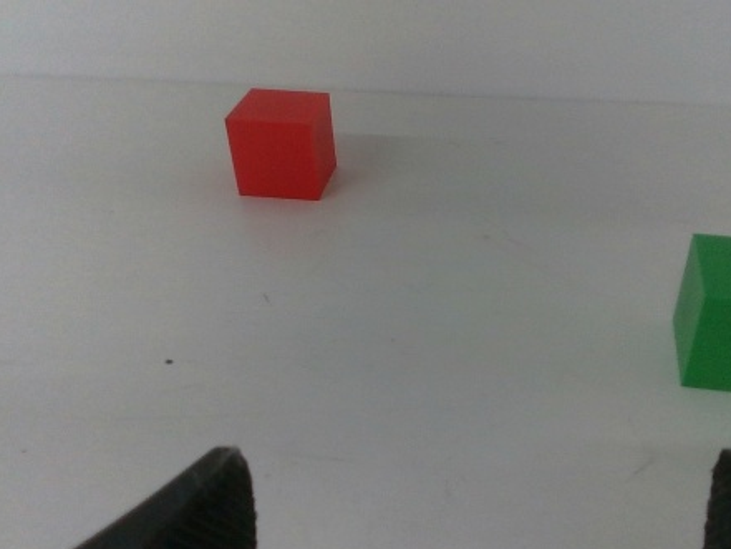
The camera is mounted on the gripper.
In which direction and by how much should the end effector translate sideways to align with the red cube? left by 10.6 centimeters
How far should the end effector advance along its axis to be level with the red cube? approximately 35.9 centimeters
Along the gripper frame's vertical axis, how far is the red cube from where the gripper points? up by 0.5 centimeters
